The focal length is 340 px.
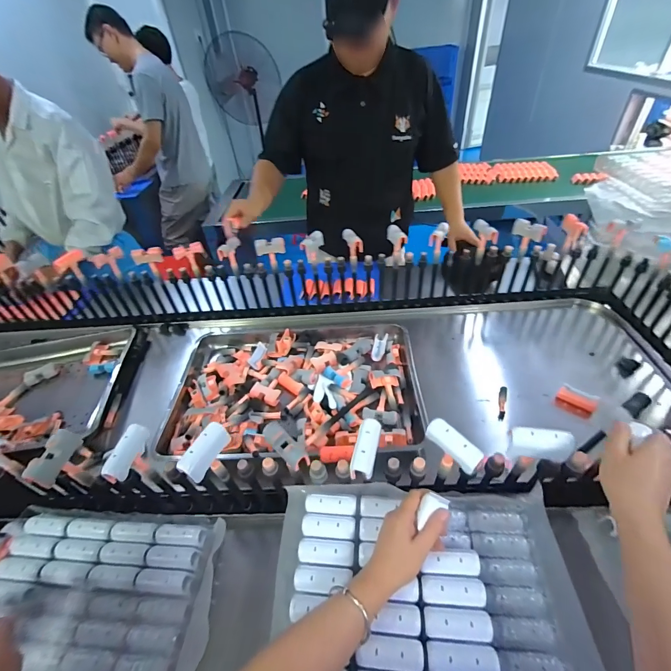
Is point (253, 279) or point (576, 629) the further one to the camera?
point (253, 279)

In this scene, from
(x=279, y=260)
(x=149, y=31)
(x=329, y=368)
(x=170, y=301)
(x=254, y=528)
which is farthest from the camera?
(x=149, y=31)

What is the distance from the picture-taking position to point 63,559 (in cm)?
55.2

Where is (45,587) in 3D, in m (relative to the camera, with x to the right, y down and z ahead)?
(-0.440, 0.383, 0.523)

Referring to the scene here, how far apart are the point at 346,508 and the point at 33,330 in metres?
1.264

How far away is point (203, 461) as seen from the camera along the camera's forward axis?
47.1 centimetres

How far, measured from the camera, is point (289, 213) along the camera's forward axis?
1.278 meters

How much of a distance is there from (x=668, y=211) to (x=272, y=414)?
3.880 ft

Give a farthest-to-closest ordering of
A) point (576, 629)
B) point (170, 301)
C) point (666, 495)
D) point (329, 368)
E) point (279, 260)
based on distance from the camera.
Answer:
point (170, 301)
point (279, 260)
point (329, 368)
point (576, 629)
point (666, 495)

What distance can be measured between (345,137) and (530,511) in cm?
107.6

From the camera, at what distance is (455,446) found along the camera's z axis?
1.468 ft

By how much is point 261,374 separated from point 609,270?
3.267 feet

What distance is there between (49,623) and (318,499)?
427 millimetres

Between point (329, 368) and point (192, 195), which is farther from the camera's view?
point (192, 195)

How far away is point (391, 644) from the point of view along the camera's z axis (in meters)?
0.388

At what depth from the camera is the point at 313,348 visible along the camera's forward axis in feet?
3.100

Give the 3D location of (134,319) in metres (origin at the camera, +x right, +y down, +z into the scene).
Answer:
(-0.675, -0.055, 1.154)

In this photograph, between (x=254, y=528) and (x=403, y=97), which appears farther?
(x=403, y=97)

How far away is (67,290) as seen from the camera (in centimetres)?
106.4

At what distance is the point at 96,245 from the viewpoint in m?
1.232

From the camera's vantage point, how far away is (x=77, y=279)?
101.7 cm

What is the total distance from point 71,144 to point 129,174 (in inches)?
44.28

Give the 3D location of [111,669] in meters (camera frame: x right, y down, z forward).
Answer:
(-0.300, 0.446, 0.460)
